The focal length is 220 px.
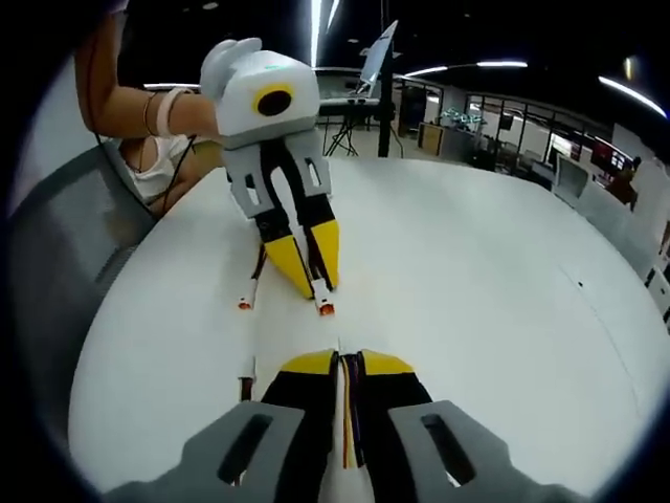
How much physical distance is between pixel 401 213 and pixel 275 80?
22.2 centimetres

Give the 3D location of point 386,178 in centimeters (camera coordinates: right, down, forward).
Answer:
(8.5, -14.2, 39.6)

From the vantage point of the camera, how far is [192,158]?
554 millimetres

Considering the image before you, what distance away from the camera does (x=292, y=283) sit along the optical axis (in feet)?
0.566

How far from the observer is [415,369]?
0.116m

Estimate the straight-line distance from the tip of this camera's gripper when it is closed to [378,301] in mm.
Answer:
41

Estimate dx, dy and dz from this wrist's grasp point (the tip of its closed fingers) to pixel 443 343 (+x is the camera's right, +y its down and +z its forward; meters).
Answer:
(0.058, 0.006, 0.002)

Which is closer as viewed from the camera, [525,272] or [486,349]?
[486,349]

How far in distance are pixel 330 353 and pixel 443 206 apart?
28.4 cm

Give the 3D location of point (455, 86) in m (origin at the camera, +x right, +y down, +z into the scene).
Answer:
(2.975, -4.368, 3.927)

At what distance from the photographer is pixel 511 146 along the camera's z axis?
3.146 meters

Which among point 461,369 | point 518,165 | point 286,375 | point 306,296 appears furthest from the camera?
point 518,165

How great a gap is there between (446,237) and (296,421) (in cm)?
24.0

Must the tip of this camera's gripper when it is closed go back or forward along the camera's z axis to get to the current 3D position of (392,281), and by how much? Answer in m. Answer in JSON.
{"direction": "forward", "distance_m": 0.050}

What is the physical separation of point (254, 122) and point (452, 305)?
0.199 m

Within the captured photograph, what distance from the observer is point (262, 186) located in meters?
0.152

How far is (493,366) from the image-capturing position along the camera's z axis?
0.359 feet

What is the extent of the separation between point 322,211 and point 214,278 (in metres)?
0.113

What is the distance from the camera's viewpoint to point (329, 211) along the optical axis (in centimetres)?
16.1

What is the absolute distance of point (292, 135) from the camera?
0.155 m

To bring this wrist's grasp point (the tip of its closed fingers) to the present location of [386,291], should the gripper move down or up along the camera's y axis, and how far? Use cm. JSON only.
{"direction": "up", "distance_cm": 2.5}

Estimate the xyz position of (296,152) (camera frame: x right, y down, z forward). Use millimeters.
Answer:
(-36, -79, 158)

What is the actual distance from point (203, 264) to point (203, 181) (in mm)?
314

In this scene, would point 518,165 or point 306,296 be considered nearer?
point 306,296

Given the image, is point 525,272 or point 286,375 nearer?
point 286,375

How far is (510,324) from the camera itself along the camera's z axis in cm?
13.6

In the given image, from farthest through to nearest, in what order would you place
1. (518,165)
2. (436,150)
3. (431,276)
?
(436,150) → (518,165) → (431,276)
